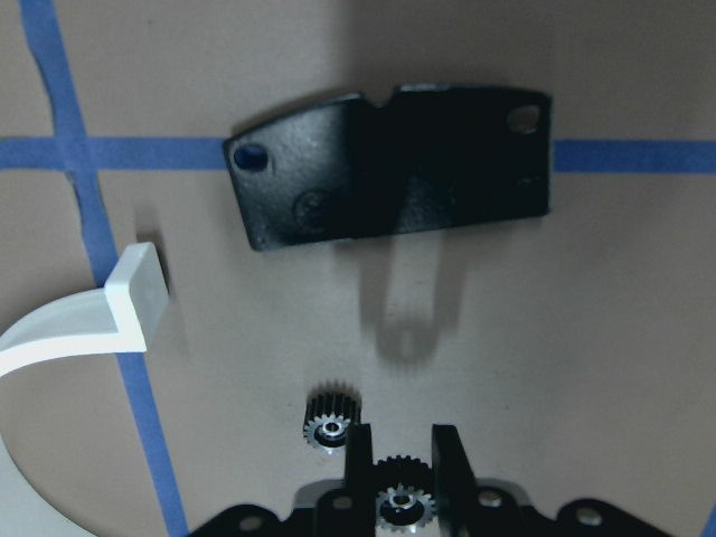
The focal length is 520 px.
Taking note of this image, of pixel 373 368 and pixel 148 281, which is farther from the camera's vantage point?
pixel 373 368

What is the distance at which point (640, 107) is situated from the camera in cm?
14.5

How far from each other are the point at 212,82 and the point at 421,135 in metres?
0.060

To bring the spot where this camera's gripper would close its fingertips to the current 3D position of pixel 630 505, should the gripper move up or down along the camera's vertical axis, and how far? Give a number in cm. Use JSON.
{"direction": "down", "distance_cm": 4.4}

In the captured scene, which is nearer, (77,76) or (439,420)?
(77,76)

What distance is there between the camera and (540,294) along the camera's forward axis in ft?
0.571

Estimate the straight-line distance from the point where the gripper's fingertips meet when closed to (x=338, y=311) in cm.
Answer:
5.1

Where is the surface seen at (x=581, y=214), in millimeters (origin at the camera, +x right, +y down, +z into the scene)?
(68, -17, 160)

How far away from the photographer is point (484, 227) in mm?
163

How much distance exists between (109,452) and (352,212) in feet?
0.499

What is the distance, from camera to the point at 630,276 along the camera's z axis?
0.558ft

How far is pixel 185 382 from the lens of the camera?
195mm

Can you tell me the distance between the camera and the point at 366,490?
12.0 centimetres

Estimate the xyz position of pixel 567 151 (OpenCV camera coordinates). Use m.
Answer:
(0.060, -0.035, 0.151)

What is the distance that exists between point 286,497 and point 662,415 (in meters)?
0.157

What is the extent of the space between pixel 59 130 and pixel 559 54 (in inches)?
5.59

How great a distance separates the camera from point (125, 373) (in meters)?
0.194

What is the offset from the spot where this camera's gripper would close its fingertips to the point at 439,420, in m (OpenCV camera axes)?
(0.018, 0.001, 0.042)

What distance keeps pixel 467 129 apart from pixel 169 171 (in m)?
0.088

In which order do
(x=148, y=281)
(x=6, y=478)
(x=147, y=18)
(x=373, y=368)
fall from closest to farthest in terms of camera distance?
(x=147, y=18)
(x=148, y=281)
(x=373, y=368)
(x=6, y=478)

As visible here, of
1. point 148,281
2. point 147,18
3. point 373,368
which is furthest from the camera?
point 373,368

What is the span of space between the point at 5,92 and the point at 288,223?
0.087 metres

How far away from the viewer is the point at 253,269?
0.561 feet

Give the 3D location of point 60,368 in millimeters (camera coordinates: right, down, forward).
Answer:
(-112, 37, 193)

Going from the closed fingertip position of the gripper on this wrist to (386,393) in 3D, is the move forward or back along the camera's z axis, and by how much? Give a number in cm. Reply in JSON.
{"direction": "forward", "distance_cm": 3.6}

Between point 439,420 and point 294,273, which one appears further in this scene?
point 439,420

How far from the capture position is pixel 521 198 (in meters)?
0.147
